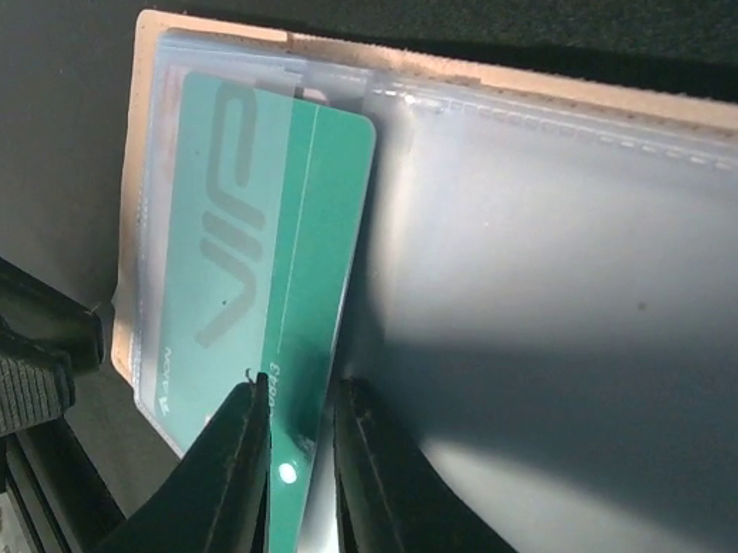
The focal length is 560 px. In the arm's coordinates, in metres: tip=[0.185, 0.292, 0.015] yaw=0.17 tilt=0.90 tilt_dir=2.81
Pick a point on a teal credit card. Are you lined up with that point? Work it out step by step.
Teal credit card: at (272, 165)
Going straight down, the gripper lands at: (310, 407)
Gap right in the image: about -0.008 m
Gap up in the image: about 0.042 m
Image right, in the arm's axes = (cos(yaw), sin(yaw)) = (cos(0.17), sin(0.17)) = (0.986, 0.169)
Image up, in the arm's axes = (-sin(yaw), cos(yaw)) = (-0.169, 0.986)
Move = gap right * image right + gap up * image up = -0.008 * (0.986, 0.169) + 0.042 * (-0.169, 0.986) = (-0.015, 0.040) m
New position = tip + move = (0.185, 0.292) + (-0.015, 0.040) = (0.170, 0.332) m
Length of the move = sqrt((-0.015)^2 + 0.040^2) = 0.043 m
Lined up (within 0.02 m)? 0.043 >= 0.02, so no
